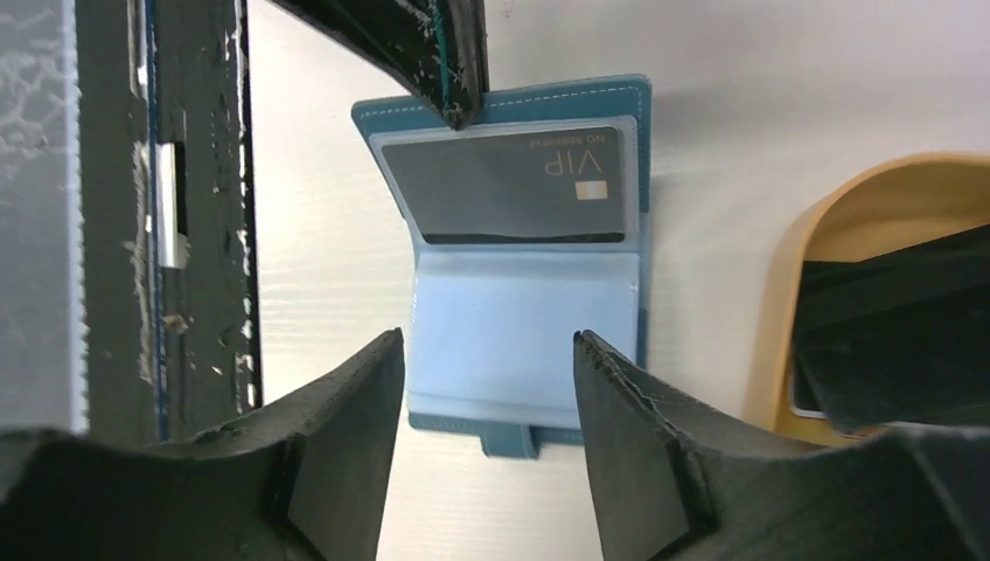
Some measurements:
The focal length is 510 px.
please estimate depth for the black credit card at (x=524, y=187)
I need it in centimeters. 18.4
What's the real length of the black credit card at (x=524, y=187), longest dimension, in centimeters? 8.4
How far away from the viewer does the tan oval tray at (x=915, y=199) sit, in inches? 6.8
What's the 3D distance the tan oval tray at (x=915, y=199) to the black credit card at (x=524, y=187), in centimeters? 13.4
